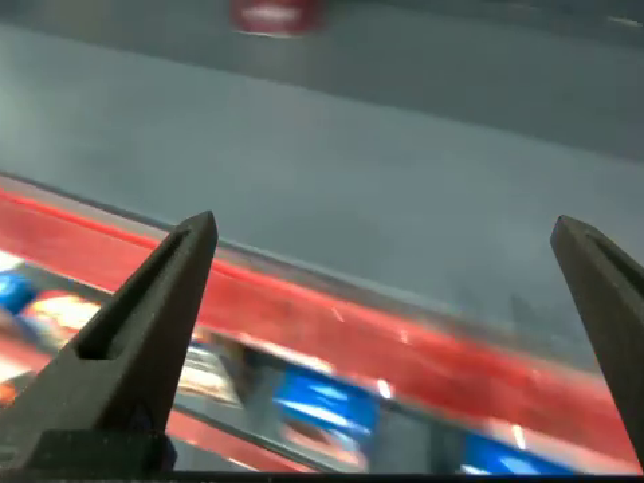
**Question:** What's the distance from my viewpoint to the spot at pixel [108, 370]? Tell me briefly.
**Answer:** 7.5 cm.

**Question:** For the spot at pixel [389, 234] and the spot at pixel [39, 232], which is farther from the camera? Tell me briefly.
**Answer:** The spot at pixel [39, 232] is deeper.

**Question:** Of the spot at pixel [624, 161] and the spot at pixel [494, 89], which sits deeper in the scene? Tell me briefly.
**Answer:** I'd go with the spot at pixel [494, 89].

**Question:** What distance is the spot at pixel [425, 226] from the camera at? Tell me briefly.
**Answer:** Somewhere near 22.5 cm.

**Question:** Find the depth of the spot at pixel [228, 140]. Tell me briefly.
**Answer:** About 27.7 cm from the camera.

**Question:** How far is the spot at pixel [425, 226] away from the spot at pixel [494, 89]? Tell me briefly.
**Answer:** My estimate is 13.9 cm.

